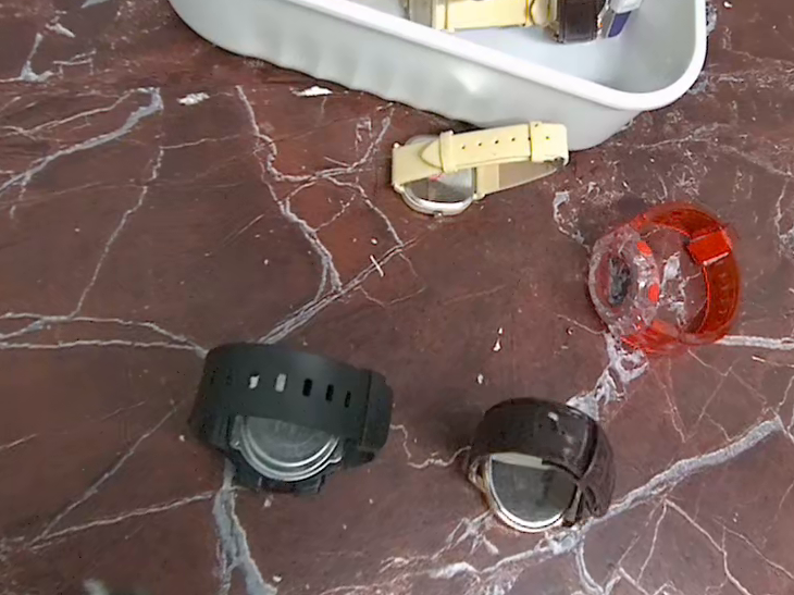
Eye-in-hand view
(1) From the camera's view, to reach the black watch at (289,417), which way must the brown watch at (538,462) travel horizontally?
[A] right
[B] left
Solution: [B] left
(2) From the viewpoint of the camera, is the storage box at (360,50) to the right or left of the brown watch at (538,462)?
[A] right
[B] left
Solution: [B] left
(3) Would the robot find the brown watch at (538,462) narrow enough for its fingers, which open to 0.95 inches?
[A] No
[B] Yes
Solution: [A] No
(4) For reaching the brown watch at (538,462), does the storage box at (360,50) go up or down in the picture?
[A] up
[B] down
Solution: [B] down
